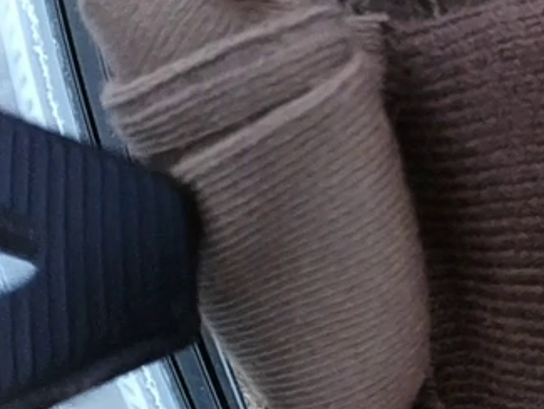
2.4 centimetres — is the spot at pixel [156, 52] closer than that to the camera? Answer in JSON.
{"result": false}
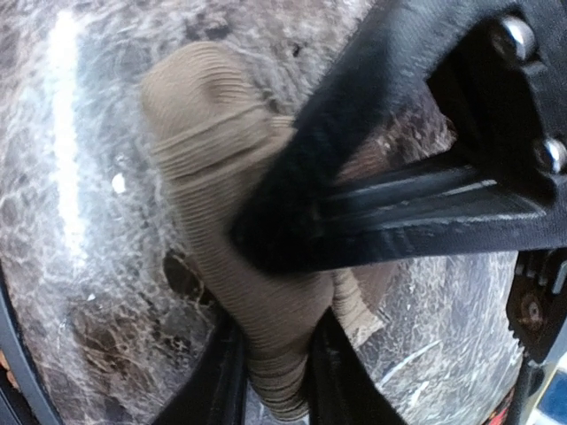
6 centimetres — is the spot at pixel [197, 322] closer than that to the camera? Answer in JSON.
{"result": false}
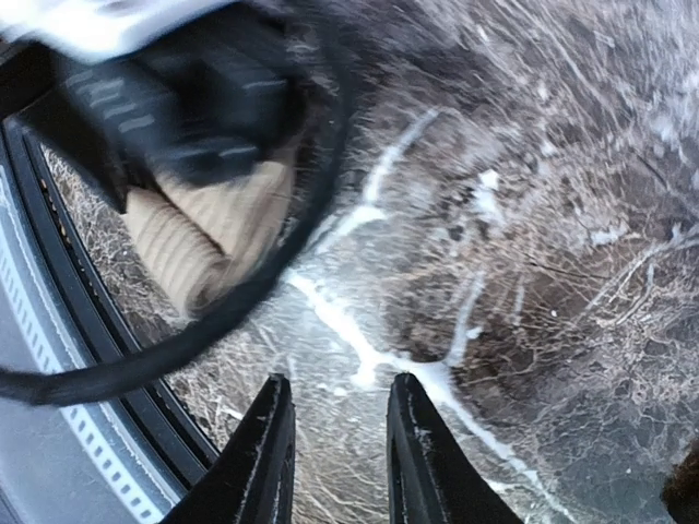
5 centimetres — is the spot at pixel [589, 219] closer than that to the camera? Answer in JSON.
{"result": false}
